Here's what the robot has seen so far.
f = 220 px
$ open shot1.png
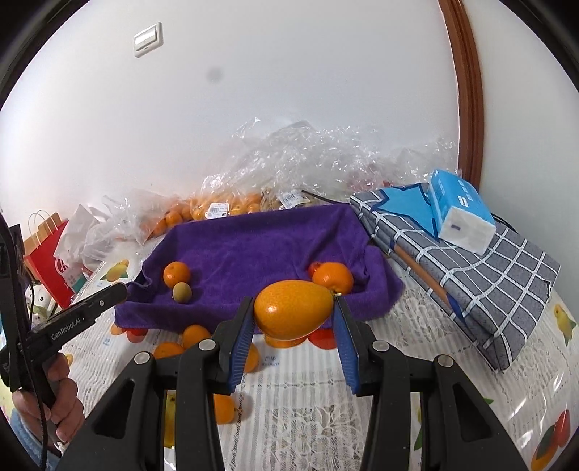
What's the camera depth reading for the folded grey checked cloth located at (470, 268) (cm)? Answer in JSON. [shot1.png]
{"result_cm": 22}

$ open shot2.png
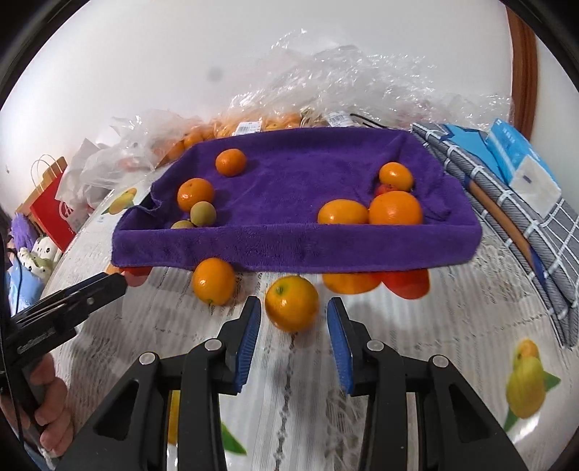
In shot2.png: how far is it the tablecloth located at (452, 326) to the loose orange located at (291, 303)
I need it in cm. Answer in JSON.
{"result_cm": 11}

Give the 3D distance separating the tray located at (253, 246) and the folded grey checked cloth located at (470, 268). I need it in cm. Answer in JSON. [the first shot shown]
{"result_cm": 32}

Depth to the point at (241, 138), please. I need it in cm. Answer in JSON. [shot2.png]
{"result_cm": 29}

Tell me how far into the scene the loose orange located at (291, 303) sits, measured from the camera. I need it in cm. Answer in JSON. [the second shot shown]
{"result_cm": 12}

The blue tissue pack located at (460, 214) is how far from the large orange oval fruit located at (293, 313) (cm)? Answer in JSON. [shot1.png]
{"result_cm": 26}

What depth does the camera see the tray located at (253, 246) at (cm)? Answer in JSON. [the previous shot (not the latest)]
{"result_cm": 35}

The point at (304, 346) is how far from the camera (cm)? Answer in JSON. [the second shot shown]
{"result_cm": 13}

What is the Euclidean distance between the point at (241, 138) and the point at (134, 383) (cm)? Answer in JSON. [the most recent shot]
{"result_cm": 32}

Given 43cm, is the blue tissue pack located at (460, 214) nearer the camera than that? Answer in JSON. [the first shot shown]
{"result": true}

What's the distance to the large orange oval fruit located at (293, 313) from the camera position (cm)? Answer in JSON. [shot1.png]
{"result_cm": 10}

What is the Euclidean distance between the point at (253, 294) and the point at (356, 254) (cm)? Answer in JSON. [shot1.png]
{"result_cm": 14}

